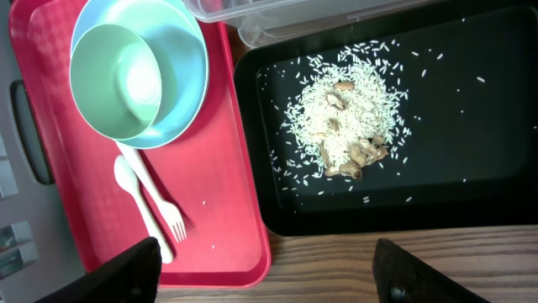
Input: Does reaching the black tray at (x=473, y=146) mean moving the hand left or right?
Output: right
Input: Distance from the jaw tips to the black tray at (x=473, y=146) along the approach axis?
Output: 15.9 centimetres
Input: Please report the left/right offset of the red tray at (x=198, y=167) from the gripper.
Output: left by 8.4 centimetres
Input: Along the line the hand is pointing, how far ahead of the fingertips does the red tray at (x=198, y=167) lie?
Output: 22.1 centimetres
